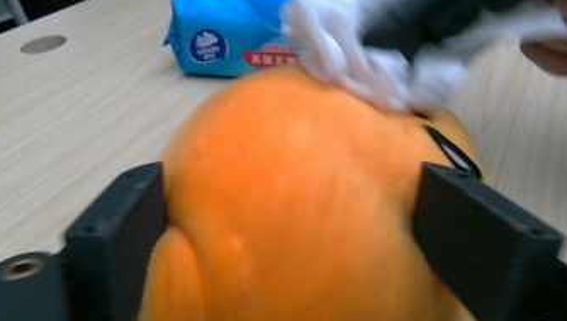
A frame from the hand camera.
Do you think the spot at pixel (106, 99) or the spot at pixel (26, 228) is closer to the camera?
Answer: the spot at pixel (26, 228)
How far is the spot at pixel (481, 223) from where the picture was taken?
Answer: 7.5 cm
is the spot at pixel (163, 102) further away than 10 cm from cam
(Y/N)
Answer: Y
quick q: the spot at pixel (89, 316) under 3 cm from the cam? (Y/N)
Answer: N
